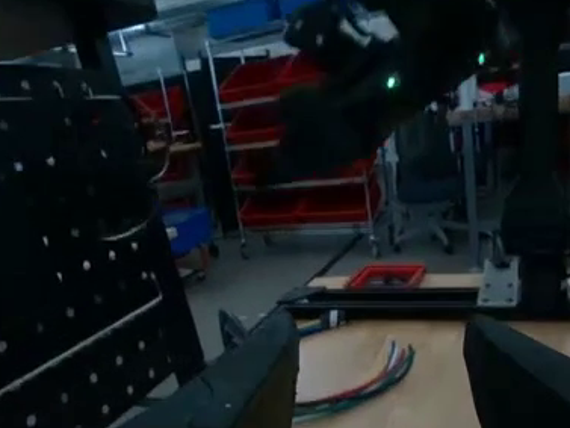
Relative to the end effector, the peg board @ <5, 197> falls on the left.
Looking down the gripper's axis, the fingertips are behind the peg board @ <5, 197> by 270 millimeters.
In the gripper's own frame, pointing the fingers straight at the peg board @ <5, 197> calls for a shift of 273 millimeters to the left and 31 millimeters down.
